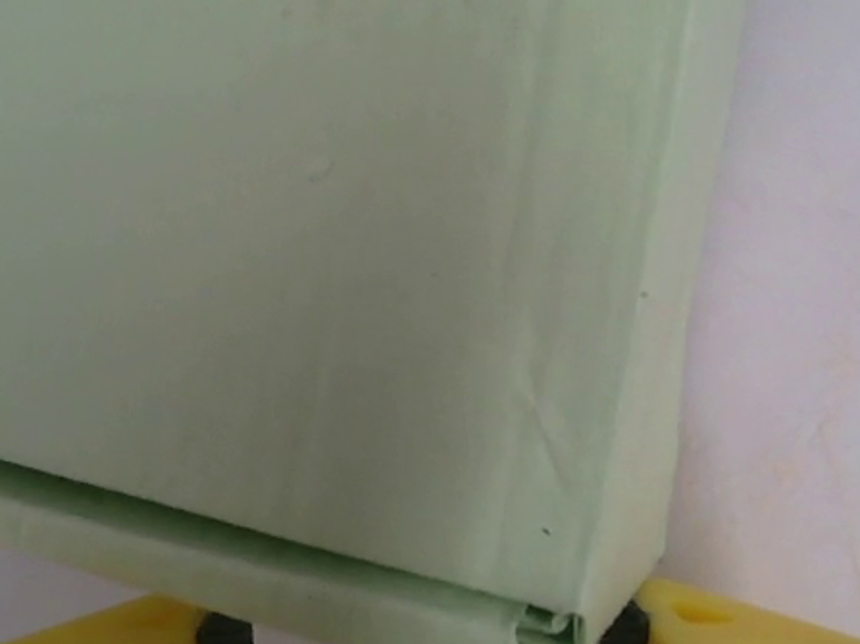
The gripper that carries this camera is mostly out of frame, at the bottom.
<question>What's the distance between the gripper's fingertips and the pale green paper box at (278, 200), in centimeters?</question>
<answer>The fingertips are 5.5 centimeters from the pale green paper box at (278, 200).</answer>
